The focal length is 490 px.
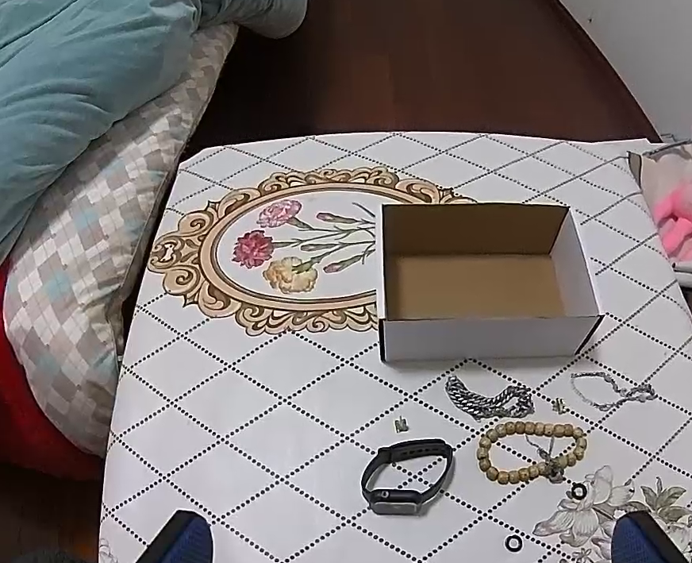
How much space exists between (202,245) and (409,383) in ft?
0.862

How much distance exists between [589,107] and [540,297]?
120.0 cm

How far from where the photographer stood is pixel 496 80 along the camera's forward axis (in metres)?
1.406

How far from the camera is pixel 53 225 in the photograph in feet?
1.628

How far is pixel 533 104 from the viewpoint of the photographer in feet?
4.358

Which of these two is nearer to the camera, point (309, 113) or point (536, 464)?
point (536, 464)

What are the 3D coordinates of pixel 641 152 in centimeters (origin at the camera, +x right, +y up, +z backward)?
(59.2, 29.5, -85.4)

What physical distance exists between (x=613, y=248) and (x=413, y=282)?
22.1 cm

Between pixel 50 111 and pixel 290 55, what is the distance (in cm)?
124.7

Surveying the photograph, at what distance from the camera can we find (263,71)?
1518 mm

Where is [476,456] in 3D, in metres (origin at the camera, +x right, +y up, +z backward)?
(0.102, -0.136, -0.354)

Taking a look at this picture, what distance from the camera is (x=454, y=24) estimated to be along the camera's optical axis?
1653 millimetres

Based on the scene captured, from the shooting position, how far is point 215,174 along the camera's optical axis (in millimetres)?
567

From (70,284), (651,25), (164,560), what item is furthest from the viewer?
(651,25)

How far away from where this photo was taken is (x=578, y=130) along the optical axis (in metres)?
1.257

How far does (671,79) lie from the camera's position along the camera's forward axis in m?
1.002

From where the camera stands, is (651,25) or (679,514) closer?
(679,514)

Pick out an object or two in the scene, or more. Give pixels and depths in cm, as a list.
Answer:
- open box (489, 281): 44.3 cm
- table (263, 436): 38.0 cm
